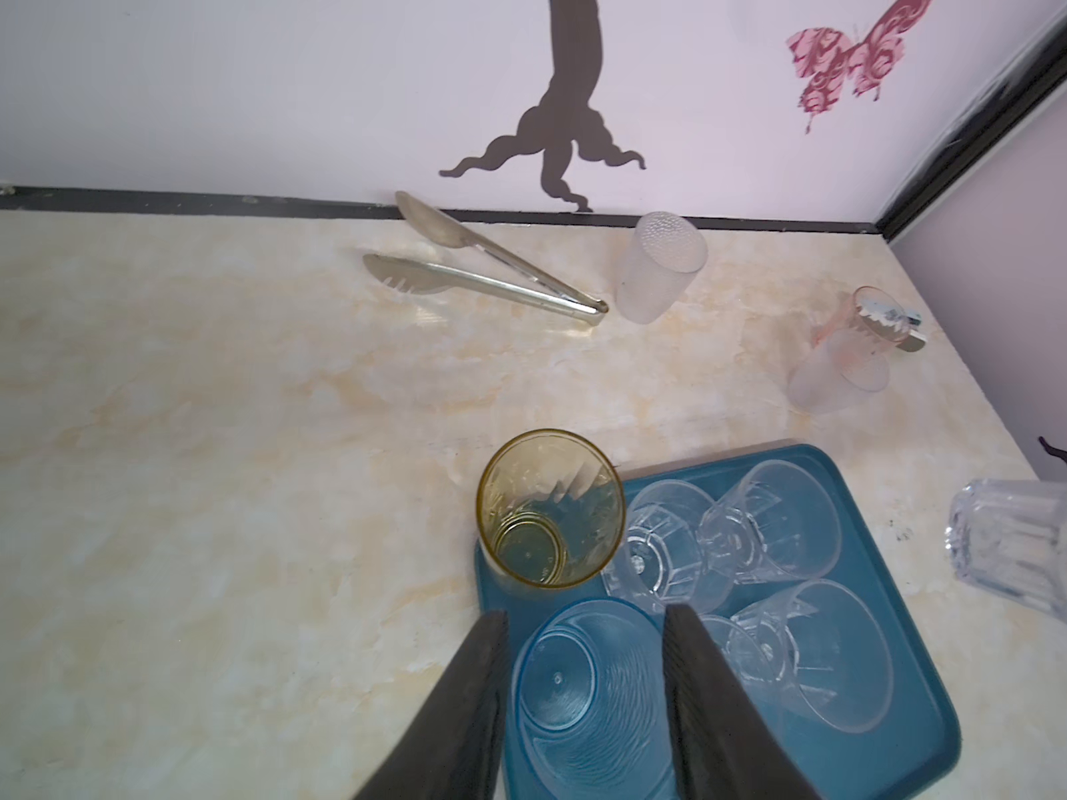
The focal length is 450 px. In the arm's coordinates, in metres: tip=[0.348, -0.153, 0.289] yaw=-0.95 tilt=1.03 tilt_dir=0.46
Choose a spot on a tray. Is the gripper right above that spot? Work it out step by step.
Tray: pixel (889, 762)
Going straight down, the gripper lands at: (486, 663)
Error right in the image ≈ 0.324 m
Error up in the image ≈ -0.064 m
Image right, in the arm's axes = (cos(yaw), sin(yaw)) = (cos(-0.95), sin(-0.95)) = (0.582, -0.813)
Image up, in the arm's axes = (-sin(yaw), cos(yaw)) = (0.813, 0.582)
Move = error right × image right + error up × image up = 0.324 × (0.582, -0.813) + (-0.064) × (0.813, 0.582) = (0.137, -0.301) m
Target = tip + move = (0.348, -0.153) + (0.137, -0.301) = (0.485, -0.454) m
Distance to move = √(0.137² + (-0.301)²) = 0.331 m
Lined up (within 0.02 m)? 0.331 ≥ 0.02, so no
